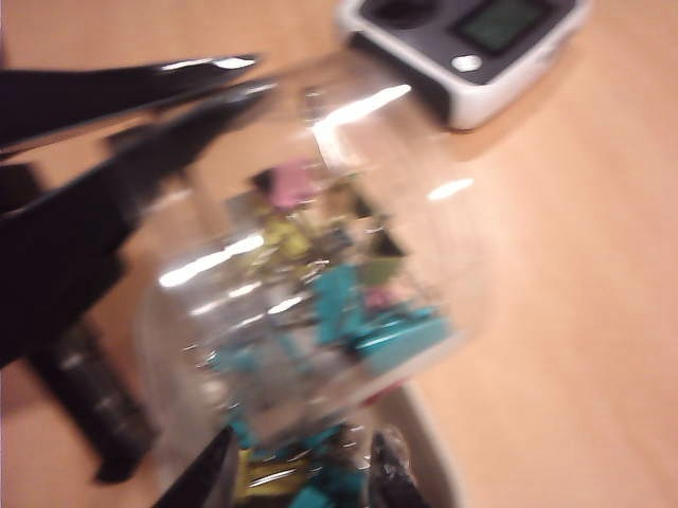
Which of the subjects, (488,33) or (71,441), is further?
(488,33)

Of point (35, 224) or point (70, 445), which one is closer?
point (35, 224)

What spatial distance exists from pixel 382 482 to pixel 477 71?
312 millimetres

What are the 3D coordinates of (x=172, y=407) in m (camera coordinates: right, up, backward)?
(-0.082, -0.074, -0.230)

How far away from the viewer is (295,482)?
217 mm

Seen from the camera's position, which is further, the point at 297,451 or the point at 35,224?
the point at 297,451

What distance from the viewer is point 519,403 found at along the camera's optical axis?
25.1cm

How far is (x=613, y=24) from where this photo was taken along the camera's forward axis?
0.418 meters

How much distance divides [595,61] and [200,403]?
0.390 meters

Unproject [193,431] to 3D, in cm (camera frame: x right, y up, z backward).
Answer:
(-7.2, -8.5, -23.0)

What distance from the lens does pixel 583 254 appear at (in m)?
0.296

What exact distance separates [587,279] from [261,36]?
34.8 cm

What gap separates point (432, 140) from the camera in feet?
1.177

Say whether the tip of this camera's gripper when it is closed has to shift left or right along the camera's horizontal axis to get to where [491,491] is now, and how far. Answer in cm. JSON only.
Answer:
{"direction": "right", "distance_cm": 7.8}

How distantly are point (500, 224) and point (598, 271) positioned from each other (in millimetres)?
63

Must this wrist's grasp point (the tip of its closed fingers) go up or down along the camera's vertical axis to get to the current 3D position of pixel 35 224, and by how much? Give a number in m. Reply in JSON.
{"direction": "up", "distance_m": 0.044}

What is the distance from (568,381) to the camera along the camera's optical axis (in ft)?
0.835

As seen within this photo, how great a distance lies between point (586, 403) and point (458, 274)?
96mm

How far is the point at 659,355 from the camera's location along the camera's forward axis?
0.258 metres

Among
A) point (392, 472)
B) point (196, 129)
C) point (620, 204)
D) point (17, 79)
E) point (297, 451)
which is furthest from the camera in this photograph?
point (620, 204)

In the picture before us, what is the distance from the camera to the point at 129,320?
0.296 m

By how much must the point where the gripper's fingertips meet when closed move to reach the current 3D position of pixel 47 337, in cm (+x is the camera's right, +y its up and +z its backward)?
(-7.2, 1.4, -3.5)

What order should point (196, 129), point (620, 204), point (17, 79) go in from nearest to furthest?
point (17, 79) < point (196, 129) < point (620, 204)

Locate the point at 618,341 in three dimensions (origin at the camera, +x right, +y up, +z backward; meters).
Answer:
(0.149, -0.048, -0.264)

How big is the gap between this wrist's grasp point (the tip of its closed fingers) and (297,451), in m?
0.140

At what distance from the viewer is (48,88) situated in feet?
0.350

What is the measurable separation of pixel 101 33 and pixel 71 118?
17.30 inches
